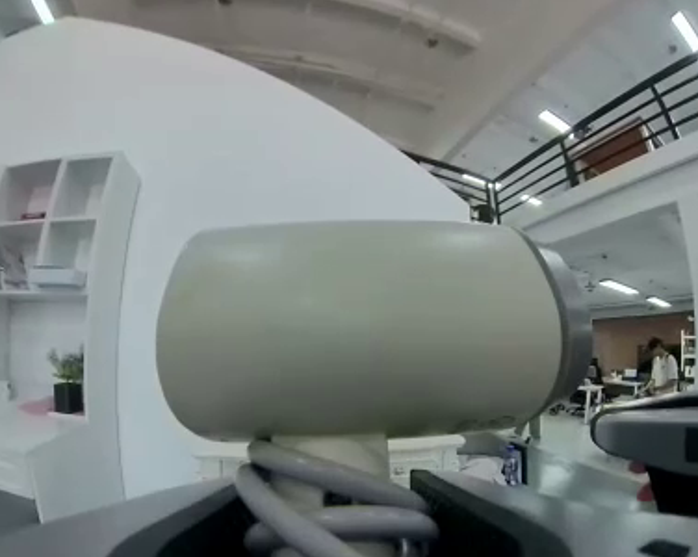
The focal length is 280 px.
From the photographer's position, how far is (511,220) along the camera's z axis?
3.594 meters

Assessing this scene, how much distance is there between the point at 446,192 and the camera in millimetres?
1667

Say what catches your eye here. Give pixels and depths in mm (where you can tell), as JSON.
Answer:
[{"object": "dryer", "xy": [361, 327], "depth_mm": 76}, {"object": "white shelf", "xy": [25, 264]}, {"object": "grey cord", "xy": [335, 552]}]

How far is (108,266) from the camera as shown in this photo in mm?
972

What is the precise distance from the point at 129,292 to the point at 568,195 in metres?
3.920

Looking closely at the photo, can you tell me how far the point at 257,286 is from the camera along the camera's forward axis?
3.11 inches

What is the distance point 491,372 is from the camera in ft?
0.250

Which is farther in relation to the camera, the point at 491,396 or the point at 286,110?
the point at 286,110

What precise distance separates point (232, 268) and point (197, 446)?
1.363 meters

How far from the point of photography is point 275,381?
0.244 ft

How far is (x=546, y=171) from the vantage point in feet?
11.524

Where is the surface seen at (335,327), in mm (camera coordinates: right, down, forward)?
(-4, 13, 76)

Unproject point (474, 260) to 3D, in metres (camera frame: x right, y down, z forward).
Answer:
(0.039, -0.006, 0.085)

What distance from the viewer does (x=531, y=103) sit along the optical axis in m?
4.029

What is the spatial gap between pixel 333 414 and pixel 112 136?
1.853 meters

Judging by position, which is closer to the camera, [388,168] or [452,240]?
[452,240]

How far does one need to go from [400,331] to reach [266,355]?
1.50 inches

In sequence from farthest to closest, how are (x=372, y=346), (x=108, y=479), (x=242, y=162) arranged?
(x=242, y=162) → (x=108, y=479) → (x=372, y=346)
